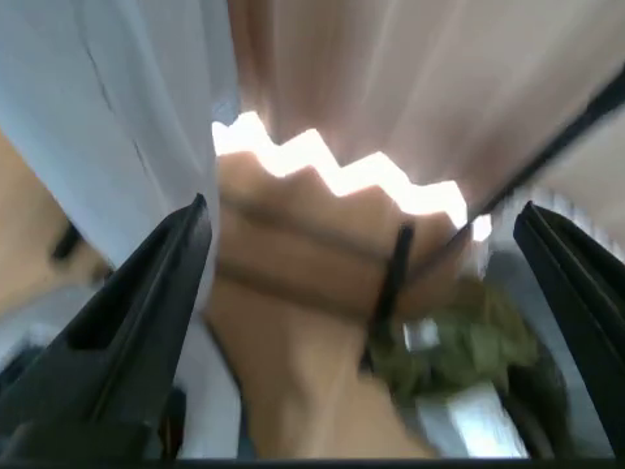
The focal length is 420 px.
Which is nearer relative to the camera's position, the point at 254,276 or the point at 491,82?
the point at 491,82

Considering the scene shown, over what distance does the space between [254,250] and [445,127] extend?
514mm

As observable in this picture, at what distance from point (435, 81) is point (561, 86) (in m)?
0.20

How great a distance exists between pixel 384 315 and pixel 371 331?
0.05 meters

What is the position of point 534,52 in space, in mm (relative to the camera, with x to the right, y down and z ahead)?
(329, -269, 604)

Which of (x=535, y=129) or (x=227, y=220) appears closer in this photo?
(x=535, y=129)

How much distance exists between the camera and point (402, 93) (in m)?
0.76

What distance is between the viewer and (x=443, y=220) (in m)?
1.08

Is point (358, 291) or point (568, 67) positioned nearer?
point (568, 67)

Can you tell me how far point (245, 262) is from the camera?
1013mm

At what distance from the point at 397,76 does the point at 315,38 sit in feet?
0.50

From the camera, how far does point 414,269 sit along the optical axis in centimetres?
104.0

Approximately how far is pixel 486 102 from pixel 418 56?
0.500 ft

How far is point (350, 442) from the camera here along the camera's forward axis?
0.93 m

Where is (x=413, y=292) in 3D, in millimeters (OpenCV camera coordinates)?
(249, 143, 1025)

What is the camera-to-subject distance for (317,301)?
3.297ft

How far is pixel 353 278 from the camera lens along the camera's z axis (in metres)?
1.02

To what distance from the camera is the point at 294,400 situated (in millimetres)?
944

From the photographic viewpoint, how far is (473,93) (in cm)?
71.1

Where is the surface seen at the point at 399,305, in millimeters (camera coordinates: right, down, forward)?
(212, 174, 1016)
